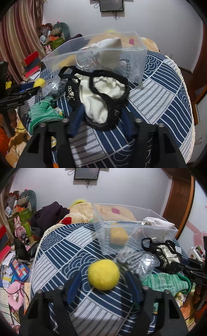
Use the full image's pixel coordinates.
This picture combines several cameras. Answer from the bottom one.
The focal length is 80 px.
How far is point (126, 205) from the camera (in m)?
0.25
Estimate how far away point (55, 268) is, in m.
0.14
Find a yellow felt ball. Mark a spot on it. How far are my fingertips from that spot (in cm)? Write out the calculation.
Where the fingertips would meet: at (103, 272), depth ≈ 13.1 cm
Yellow felt ball: at (103, 274), depth ≈ 10.2 cm
Ahead = object depth − fingertip depth = 10.2 − 13.1 = -2.9 cm
Right of the fingertips ≈ 0.0 cm
Down from the fingertips ≈ -0.4 cm
Distance = √(ahead² + right² + down²) = √((-2.9)² + 0.0² + (-0.4)²) = 2.9 cm
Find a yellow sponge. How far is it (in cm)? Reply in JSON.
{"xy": [118, 236], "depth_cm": 14.2}
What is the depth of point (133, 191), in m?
1.23
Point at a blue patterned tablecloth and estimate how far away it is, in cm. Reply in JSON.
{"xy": [57, 248], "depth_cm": 17.7}
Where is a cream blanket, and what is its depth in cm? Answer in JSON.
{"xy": [80, 212], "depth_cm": 59.5}
